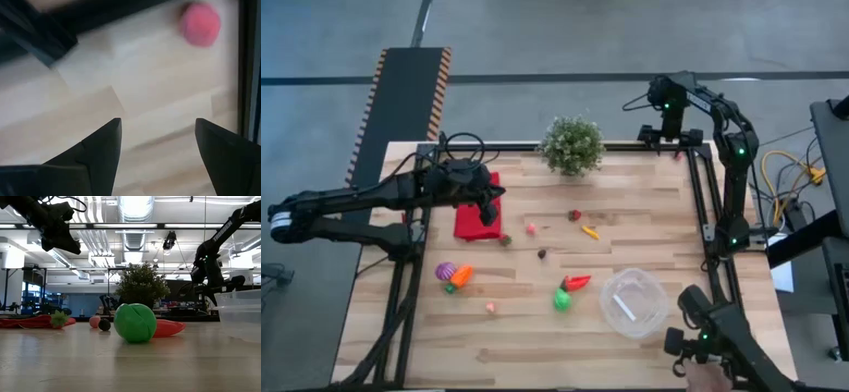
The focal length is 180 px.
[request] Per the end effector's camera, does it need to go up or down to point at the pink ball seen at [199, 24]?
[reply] up
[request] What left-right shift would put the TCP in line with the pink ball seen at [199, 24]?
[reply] 26mm right
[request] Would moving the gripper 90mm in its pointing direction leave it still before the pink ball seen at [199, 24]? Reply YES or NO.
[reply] NO
